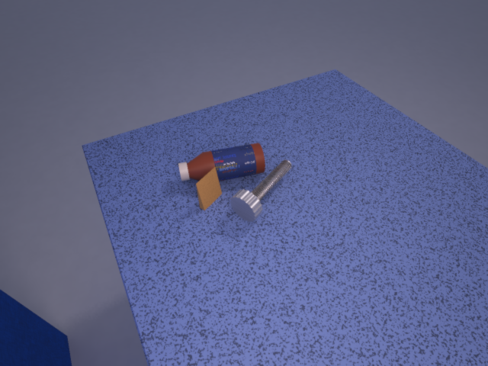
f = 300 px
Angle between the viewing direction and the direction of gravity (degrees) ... 42
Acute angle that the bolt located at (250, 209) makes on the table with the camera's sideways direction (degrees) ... 52
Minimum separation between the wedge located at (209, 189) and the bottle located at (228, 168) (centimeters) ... 0.6
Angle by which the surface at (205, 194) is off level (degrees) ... 80
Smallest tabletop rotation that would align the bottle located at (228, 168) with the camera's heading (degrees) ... 75
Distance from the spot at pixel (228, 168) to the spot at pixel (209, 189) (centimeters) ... 4.7
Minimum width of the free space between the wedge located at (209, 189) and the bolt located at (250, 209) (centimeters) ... 3.6
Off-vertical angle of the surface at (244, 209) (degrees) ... 0
